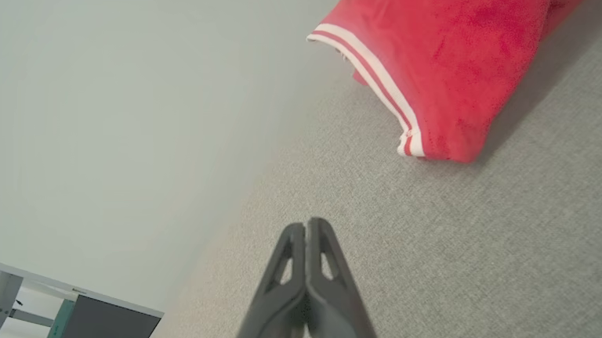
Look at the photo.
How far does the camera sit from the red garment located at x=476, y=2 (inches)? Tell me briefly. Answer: The depth is 7.2 in.
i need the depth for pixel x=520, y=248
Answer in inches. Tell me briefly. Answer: Roughly 6.5 in.
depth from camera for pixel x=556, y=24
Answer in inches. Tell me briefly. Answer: Looks like 7.6 in.
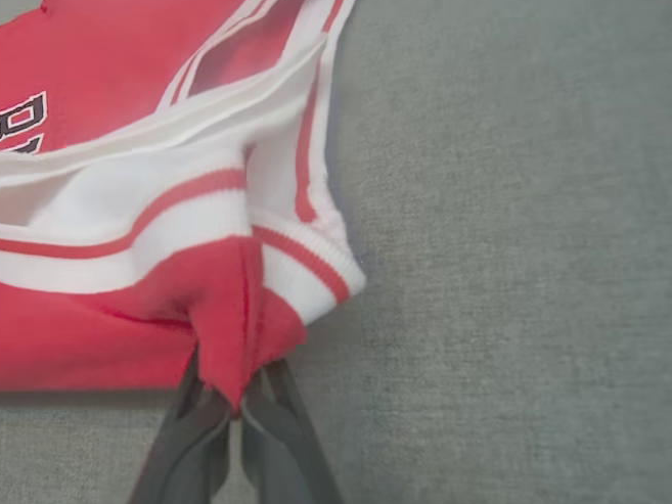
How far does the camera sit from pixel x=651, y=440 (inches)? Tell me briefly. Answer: The depth is 4.3 in.
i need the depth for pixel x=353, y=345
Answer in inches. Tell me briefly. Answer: Roughly 5.2 in.
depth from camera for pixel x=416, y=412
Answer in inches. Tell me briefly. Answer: Looks like 4.8 in.
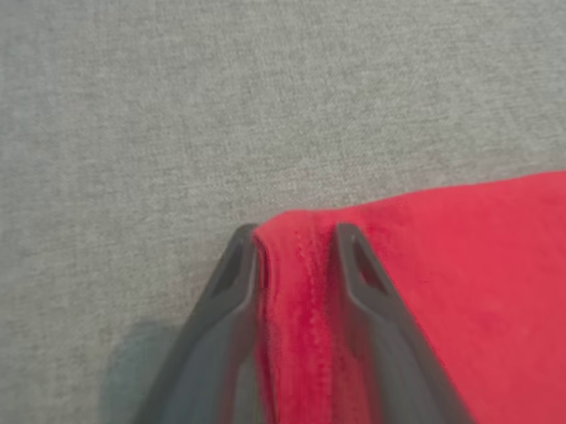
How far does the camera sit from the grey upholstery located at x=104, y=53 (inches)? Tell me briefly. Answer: The depth is 4.9 in.
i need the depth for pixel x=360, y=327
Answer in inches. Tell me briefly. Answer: Roughly 3.0 in.
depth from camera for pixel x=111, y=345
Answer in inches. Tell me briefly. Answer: Looks like 3.9 in.
